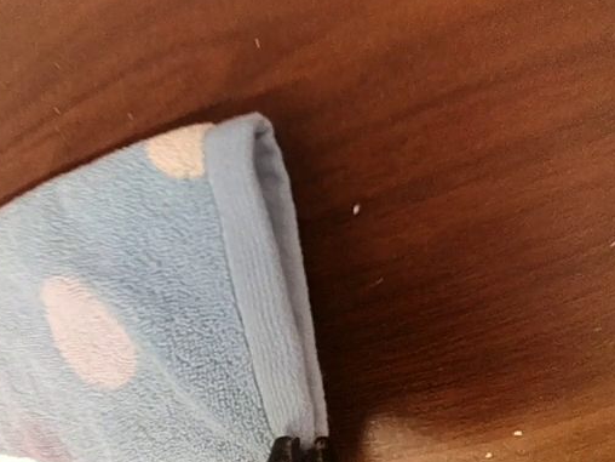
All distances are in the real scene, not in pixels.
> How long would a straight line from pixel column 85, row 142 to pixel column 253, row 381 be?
9.8 cm
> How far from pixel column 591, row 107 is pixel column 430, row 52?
4.9 cm
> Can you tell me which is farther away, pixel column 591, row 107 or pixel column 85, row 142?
pixel column 85, row 142
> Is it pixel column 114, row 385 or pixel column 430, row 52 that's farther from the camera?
pixel column 114, row 385
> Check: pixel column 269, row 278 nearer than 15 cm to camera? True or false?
true
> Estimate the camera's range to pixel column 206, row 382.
11.5 cm
